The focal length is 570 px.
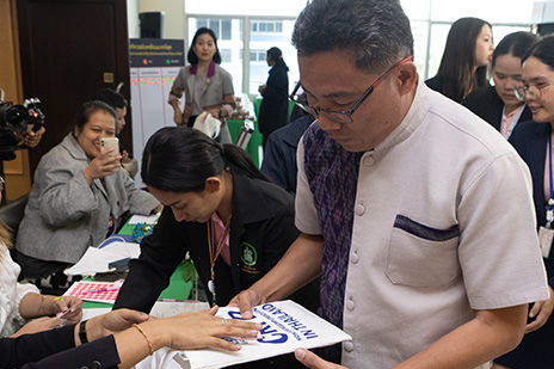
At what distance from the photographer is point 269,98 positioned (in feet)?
20.7

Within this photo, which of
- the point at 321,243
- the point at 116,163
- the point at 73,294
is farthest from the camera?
the point at 116,163

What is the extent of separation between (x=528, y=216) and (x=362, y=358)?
407 mm

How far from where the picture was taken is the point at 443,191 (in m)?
0.94

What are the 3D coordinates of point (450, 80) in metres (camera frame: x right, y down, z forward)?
(0.81, -0.48, 2.74)

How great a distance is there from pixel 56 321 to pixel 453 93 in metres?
1.99

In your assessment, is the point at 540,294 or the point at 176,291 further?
the point at 176,291

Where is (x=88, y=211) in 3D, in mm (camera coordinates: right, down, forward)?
(-894, 132, 2709)

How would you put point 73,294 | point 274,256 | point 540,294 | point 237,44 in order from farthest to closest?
point 237,44 > point 73,294 > point 274,256 > point 540,294

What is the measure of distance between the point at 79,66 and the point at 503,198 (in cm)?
581

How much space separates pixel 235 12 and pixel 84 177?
8.79 m

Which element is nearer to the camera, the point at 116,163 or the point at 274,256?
the point at 274,256

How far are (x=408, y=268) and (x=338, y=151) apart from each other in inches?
11.1

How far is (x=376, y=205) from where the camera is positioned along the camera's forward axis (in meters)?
1.03

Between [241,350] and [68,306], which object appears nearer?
[241,350]

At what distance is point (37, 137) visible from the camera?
3.08m

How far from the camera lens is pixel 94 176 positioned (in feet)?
8.99

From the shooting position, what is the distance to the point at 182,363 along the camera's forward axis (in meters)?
1.00

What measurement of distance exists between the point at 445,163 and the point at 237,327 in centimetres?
50

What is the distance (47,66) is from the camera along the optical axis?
6046 mm

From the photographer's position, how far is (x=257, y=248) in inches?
62.0

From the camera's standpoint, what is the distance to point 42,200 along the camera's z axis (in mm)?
2699

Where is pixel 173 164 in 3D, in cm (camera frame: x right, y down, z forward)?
(-27, -5, 151)
